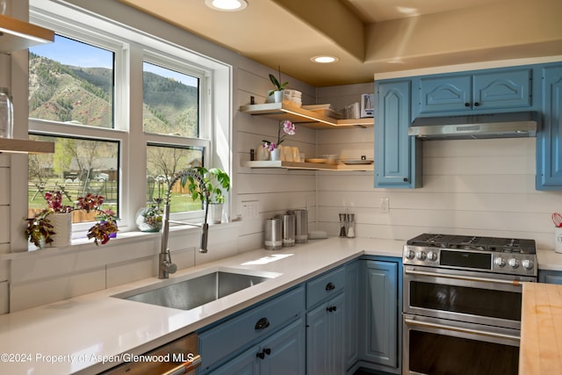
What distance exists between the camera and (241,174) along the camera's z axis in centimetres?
312

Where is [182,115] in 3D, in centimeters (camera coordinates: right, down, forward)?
(-60, -44, 286)

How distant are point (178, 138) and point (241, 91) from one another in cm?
60

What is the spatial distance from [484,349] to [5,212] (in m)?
2.71

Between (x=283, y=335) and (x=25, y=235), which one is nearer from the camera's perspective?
(x=25, y=235)

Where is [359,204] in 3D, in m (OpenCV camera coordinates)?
(0.66, 0.14, 3.96)

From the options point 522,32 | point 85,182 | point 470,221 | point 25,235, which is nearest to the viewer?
point 25,235

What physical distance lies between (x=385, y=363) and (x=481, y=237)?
3.72 ft

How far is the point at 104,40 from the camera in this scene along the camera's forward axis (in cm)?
232

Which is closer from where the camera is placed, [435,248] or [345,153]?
[435,248]

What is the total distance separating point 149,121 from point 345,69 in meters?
1.60

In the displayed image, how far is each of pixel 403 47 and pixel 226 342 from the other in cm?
229

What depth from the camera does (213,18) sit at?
241 cm

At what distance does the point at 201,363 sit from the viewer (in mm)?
1692

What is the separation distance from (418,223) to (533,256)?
105cm

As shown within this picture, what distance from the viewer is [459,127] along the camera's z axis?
10.1 ft

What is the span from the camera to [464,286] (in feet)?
9.75

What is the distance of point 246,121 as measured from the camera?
3.18m

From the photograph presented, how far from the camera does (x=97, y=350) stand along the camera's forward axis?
139 cm

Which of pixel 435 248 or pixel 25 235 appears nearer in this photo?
pixel 25 235

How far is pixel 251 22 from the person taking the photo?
247 cm

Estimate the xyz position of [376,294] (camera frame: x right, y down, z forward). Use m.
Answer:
(0.67, 0.75, 3.29)

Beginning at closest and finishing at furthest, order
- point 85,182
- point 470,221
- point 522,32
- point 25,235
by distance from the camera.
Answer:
point 25,235
point 85,182
point 522,32
point 470,221
